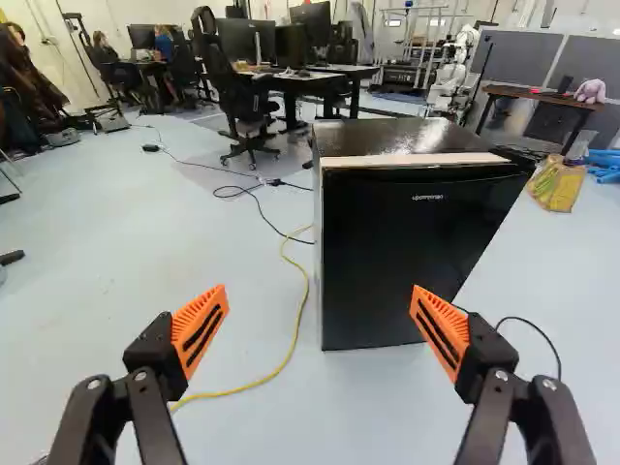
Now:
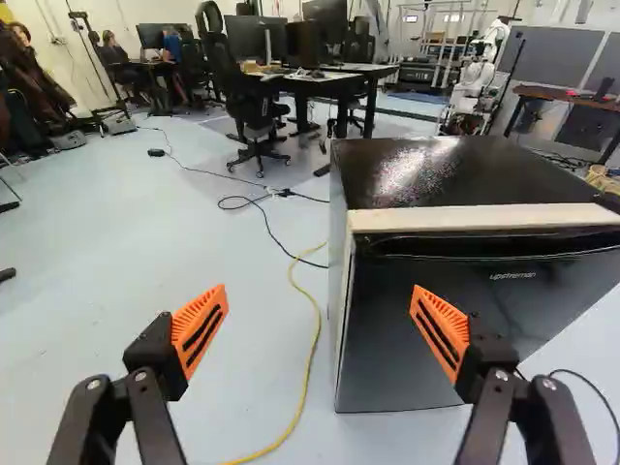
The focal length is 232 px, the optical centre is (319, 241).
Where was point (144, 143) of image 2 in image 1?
[138, 140]
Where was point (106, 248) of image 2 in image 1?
[109, 232]
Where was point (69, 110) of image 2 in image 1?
[62, 109]
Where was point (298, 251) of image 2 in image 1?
[289, 231]
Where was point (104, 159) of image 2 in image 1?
[99, 154]
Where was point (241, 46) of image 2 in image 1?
[232, 47]
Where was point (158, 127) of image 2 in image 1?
[150, 124]
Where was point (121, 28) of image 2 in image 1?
[112, 29]
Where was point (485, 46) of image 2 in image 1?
[456, 48]
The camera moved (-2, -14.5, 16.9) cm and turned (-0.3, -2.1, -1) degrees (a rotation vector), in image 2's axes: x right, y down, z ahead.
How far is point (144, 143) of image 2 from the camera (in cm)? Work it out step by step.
Match in image 1: (138, 140)
Lens distortion: small
With the camera's turn undone = (138, 140) rotated by (0.3, 2.1, 1) degrees = (153, 138)
Shift in x = 153 − 144 = 9 px, too small to triangulate
Depth ≈ 305.7 cm
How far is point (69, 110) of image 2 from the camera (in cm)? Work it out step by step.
Match in image 1: (62, 109)
Lens distortion: too large to triangulate
Depth ≈ 318.6 cm
